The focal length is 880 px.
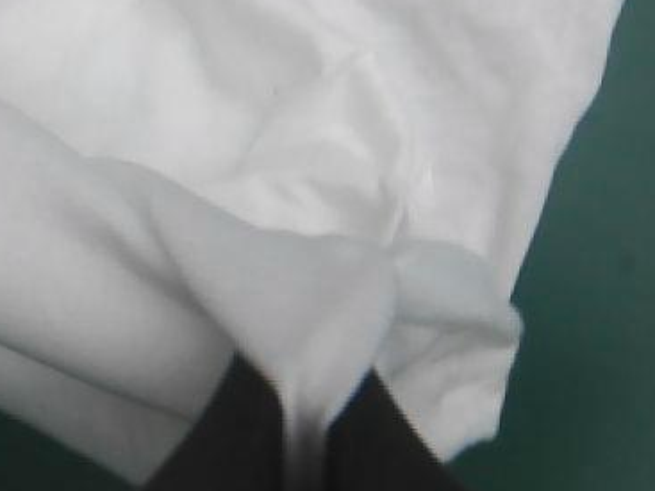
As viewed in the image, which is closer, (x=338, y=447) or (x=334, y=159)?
(x=338, y=447)

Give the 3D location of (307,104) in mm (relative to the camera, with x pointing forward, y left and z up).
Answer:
(226, 5, 37)

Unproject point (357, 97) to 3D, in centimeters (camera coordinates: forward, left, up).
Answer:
(22.4, -0.8, 3.8)

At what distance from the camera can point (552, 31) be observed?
21.9cm

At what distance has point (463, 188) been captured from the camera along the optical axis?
0.224m

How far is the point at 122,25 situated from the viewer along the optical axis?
23.2cm

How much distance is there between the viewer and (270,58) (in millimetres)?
229

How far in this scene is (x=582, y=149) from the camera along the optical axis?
0.720ft

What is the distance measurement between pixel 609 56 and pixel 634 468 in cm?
9.9

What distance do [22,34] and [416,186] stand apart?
11.1cm

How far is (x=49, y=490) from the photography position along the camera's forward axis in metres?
0.237

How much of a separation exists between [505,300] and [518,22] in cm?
6.9

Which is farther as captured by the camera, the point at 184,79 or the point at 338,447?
the point at 184,79

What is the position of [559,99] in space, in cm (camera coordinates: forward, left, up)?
(21.8, -5.7, 3.6)

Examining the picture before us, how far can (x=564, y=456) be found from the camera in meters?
0.220

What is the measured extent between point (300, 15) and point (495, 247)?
0.255ft

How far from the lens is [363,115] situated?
224 millimetres

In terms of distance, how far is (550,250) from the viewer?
0.724 feet

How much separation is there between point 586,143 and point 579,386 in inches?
2.32

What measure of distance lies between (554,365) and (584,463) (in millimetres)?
24
